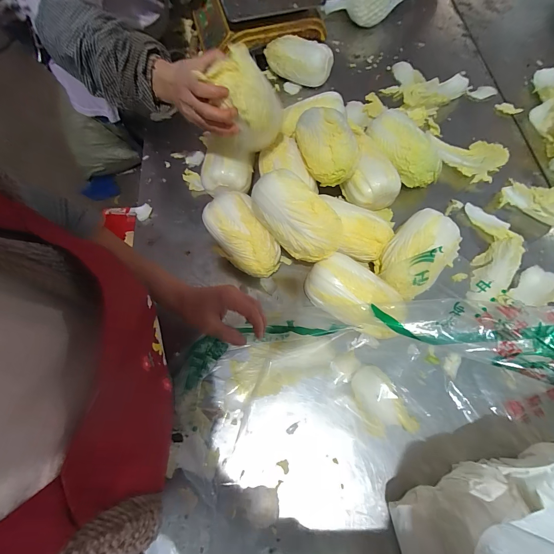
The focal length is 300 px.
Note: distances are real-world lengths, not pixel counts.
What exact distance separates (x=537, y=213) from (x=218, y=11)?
935 millimetres

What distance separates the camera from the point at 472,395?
51.0cm

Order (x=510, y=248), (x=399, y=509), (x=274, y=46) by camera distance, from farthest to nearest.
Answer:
(x=274, y=46), (x=510, y=248), (x=399, y=509)

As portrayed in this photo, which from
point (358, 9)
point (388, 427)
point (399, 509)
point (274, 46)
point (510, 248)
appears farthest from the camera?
point (358, 9)

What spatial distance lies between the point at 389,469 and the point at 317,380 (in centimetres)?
16.6

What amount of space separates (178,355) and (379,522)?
404 millimetres

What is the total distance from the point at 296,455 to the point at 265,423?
2.71 inches

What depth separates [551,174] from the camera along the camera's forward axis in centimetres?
68.6

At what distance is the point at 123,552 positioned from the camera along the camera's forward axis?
19.6 cm

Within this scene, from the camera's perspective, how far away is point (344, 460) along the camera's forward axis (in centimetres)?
47.4

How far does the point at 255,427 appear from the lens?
0.499 metres

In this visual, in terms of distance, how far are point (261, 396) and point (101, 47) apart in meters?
0.617

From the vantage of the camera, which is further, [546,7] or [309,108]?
[546,7]

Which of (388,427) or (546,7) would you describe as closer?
(388,427)

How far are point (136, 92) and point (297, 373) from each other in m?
0.536

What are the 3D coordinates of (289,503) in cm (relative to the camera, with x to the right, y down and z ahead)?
(2.0, 34.3, 45.6)

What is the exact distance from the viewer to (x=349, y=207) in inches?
22.47

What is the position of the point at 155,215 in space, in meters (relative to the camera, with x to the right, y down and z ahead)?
(-0.270, -0.137, 0.672)

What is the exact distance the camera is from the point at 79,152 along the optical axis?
1633 millimetres

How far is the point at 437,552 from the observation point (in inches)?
13.69

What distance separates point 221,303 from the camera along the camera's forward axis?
384 millimetres

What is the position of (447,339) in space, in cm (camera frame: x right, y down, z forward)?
(24.3, 9.0, 43.0)

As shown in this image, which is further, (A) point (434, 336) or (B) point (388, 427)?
(B) point (388, 427)
